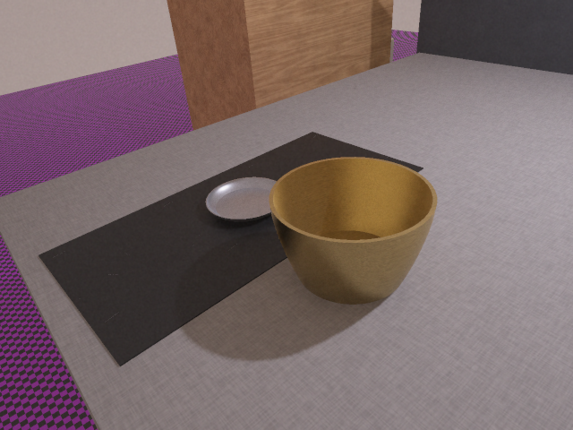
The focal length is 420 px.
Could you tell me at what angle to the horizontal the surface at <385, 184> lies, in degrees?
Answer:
80
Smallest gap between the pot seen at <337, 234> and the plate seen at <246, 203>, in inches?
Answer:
3
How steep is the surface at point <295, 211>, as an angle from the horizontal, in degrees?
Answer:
76
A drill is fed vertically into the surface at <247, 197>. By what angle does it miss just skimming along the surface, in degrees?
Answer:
90
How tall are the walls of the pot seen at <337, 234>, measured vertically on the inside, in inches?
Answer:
4
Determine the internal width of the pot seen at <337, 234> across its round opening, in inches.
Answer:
7
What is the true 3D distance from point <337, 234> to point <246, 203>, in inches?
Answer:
7
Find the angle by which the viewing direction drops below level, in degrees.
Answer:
33
